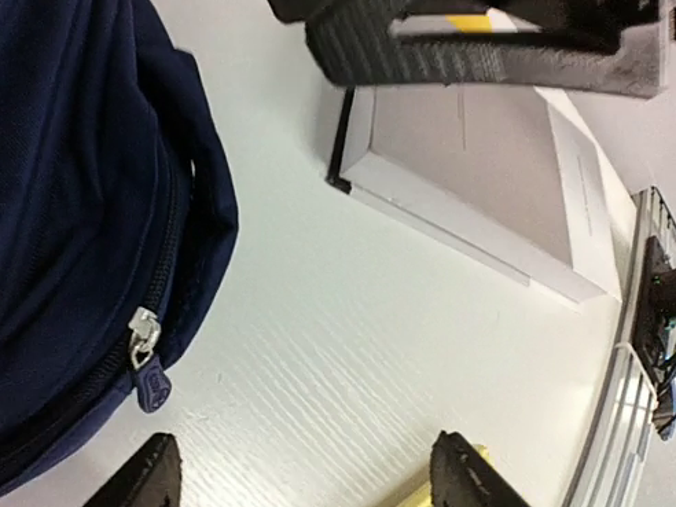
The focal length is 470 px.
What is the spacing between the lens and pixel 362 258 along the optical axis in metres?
0.258

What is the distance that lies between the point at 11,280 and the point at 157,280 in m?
0.048

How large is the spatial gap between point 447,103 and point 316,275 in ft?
0.470

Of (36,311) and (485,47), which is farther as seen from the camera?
(36,311)

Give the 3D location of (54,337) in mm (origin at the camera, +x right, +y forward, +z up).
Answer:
(-84, 120, -26)

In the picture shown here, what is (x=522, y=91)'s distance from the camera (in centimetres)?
36.4

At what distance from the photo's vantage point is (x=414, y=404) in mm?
247

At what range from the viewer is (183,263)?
162mm

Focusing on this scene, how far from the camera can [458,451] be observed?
8.6 cm

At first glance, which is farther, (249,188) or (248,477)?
(249,188)

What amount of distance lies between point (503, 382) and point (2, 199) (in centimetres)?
29.5

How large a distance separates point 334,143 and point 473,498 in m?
0.230

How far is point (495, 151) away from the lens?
300 mm

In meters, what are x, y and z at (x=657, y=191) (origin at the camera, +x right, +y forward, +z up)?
(0.462, 0.564, 0.079)

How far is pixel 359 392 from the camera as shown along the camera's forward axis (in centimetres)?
23.1

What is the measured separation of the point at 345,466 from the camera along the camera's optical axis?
0.701ft

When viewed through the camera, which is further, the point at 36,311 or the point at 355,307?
the point at 355,307
